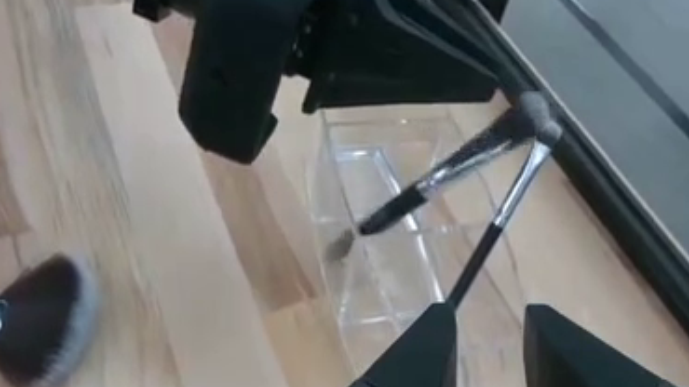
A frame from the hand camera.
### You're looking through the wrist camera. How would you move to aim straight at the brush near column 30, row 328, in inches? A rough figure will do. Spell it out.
left seven inches and down three inches

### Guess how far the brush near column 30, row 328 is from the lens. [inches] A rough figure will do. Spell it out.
ten inches

